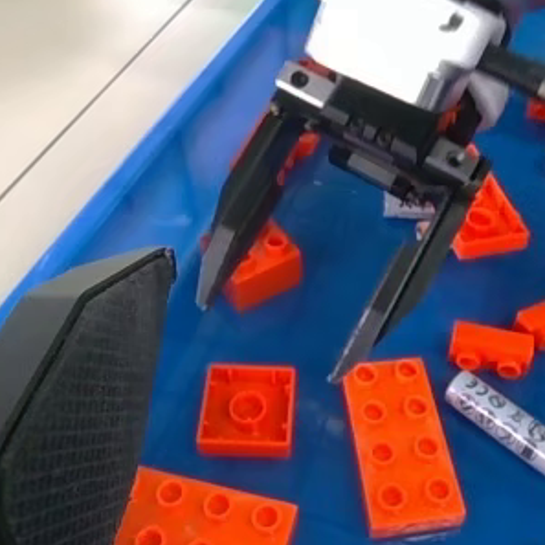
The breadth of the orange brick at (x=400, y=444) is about 29 mm.
